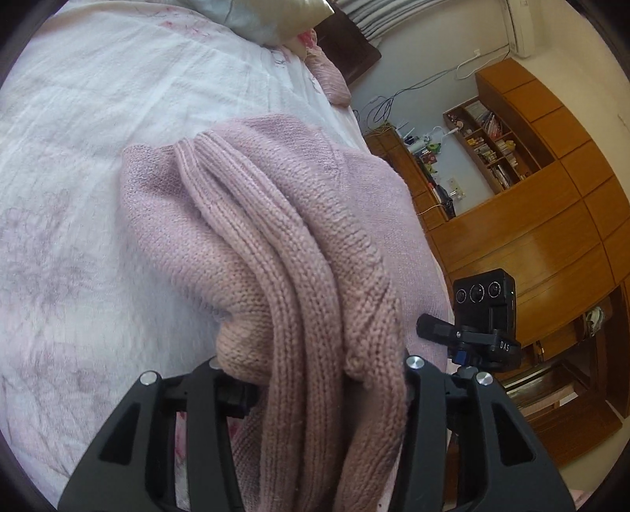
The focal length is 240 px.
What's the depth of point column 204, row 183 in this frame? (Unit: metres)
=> Estimated at 0.087 metres.
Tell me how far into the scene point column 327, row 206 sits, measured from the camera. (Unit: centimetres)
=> It's roughly 8.4 centimetres from the lens.
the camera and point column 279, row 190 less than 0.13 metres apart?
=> Yes
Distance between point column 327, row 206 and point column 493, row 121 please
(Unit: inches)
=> My estimate is 114.2 inches.
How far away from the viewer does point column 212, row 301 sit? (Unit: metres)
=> It's about 0.077 metres away.
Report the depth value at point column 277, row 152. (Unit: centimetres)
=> Close to 9.4 centimetres.
